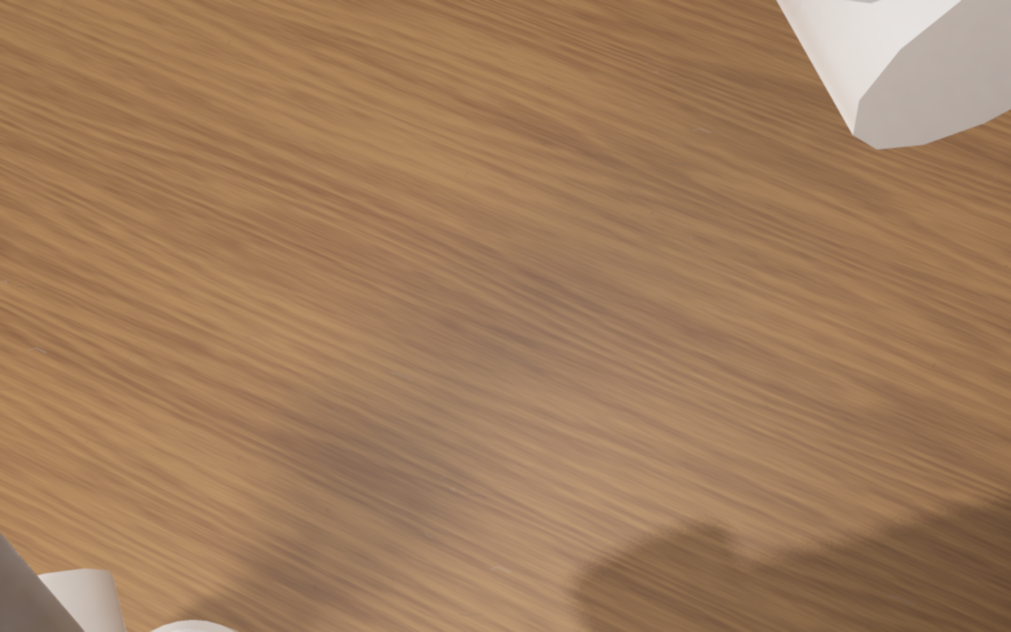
greater camera distance (pixel (x=971, y=92), pixel (x=216, y=626)): pixel (x=216, y=626)
sensor-to-pixel (x=666, y=430) distance (metres): 0.52
distance camera to pixel (x=186, y=631) (metres): 0.45
depth at pixel (x=484, y=554) (metres): 0.50
lens-to-pixel (x=336, y=505) distance (metres): 0.50
